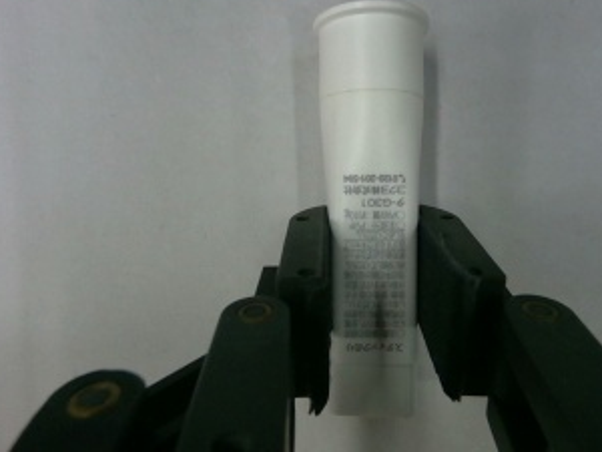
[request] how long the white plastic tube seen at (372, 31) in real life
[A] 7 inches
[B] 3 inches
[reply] B
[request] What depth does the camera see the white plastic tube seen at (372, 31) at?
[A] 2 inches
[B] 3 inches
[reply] B
